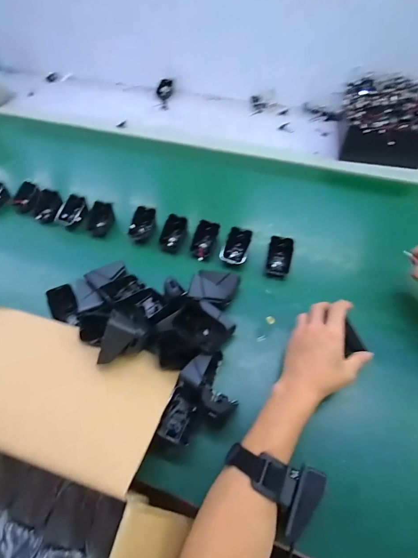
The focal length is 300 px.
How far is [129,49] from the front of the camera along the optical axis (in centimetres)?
125.5

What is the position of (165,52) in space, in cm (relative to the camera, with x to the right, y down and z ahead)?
(-18.3, -94.9, 126.0)

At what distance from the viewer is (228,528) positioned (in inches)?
11.93

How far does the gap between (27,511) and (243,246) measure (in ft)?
1.632

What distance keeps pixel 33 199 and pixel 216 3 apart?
106.9 centimetres

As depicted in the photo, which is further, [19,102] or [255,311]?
[19,102]

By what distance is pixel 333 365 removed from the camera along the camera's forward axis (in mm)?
362

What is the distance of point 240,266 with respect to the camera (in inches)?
21.20

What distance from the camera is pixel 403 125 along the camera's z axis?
25.26 inches

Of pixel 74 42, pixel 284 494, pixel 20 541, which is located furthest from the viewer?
pixel 74 42

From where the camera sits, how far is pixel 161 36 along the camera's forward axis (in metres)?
1.231

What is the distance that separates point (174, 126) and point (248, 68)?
0.546 m

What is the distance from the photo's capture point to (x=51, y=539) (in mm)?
371

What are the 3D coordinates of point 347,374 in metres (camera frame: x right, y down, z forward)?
(0.166, 0.115, 0.367)

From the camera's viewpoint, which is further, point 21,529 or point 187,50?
point 187,50

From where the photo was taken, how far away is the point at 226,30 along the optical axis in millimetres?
1171

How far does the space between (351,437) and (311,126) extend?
2.497 feet

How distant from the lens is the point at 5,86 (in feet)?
3.241

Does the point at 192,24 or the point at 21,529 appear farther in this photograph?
the point at 192,24

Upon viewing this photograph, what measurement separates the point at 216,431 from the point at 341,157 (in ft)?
2.169

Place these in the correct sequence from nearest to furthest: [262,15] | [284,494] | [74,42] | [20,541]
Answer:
[284,494] → [20,541] → [262,15] → [74,42]

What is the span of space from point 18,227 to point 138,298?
1.216ft

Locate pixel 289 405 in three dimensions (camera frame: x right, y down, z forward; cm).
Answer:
(9.3, 14.8, 35.4)
